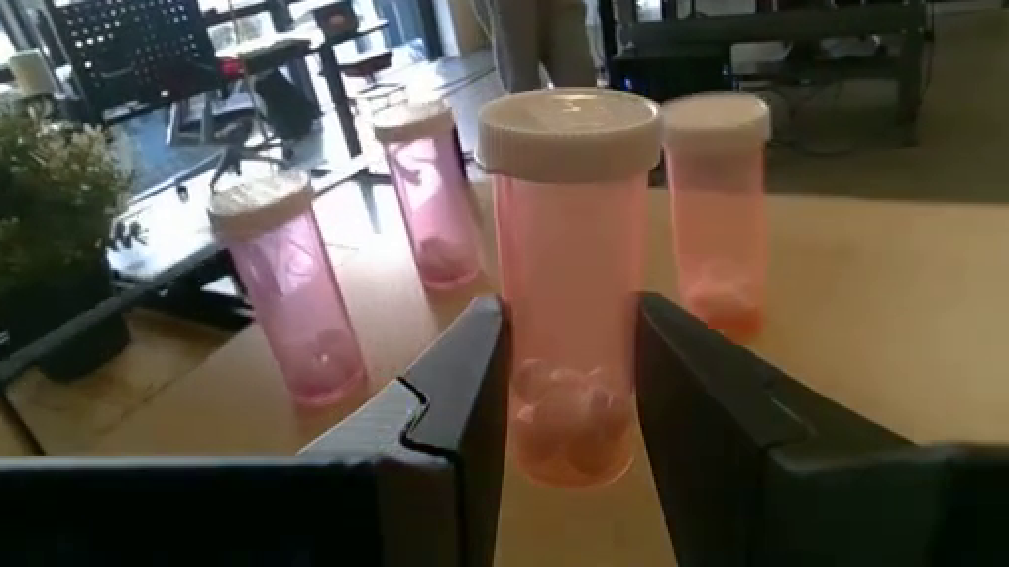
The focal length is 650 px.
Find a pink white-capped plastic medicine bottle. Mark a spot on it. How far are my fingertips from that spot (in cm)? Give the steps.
Where the fingertips would meet: at (578, 321), depth ≈ 10.9 cm
Pink white-capped plastic medicine bottle: at (415, 127), depth ≈ 20.0 cm
Forward = object depth − fingertip depth = 20.0 − 10.9 = 9.1 cm
Right of the fingertips ≈ -4.2 cm
Down from the fingertips ≈ -4.4 cm
Straight-line distance = √(forward² + right² + down²) = √(9.1² + (-4.2)² + (-4.4)²) = 10.9 cm
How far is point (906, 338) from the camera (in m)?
0.164
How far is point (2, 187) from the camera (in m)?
0.420
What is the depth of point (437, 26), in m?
5.177
